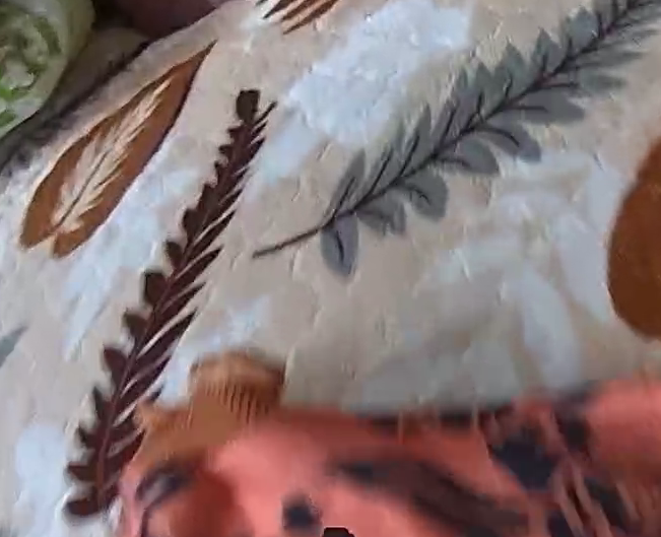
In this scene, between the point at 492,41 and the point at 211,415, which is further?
the point at 492,41

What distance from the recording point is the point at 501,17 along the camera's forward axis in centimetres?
28.5

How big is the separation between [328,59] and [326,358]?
0.581 ft

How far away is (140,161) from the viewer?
1.189ft

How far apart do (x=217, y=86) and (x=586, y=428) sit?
298 millimetres

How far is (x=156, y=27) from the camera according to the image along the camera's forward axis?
1.614 ft

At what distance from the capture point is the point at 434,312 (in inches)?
8.66

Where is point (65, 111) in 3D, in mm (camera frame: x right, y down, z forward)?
(-208, -130, 451)

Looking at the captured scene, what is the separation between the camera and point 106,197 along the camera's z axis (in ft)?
1.19

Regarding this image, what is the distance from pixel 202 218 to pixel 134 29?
0.950ft

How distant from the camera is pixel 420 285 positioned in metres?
0.23

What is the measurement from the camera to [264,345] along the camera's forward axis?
0.25 meters

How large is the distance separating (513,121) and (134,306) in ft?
0.64

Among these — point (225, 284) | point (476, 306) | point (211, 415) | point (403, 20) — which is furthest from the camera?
point (403, 20)

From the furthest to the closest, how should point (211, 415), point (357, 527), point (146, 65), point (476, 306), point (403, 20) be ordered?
1. point (146, 65)
2. point (403, 20)
3. point (476, 306)
4. point (211, 415)
5. point (357, 527)

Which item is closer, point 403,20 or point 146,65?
point 403,20

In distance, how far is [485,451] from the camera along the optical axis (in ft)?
0.49

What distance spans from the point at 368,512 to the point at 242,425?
0.04 meters

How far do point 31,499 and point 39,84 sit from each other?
0.972 feet

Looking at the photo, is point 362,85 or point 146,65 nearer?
point 362,85

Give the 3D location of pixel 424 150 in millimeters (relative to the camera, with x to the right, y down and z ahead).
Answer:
(39, -51, 261)

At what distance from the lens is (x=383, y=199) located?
25.7 centimetres

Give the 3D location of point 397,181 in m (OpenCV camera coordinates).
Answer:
(0.027, -0.037, 0.259)
